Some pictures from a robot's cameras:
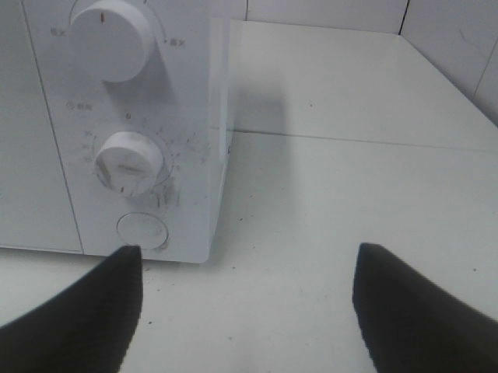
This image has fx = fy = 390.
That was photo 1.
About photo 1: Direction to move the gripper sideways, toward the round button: left.
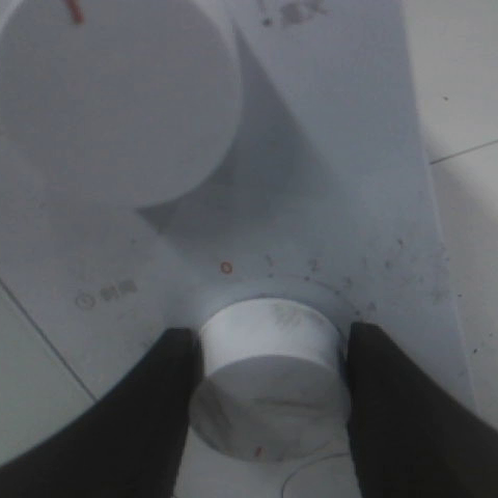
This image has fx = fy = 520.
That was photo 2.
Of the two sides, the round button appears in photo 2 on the left.
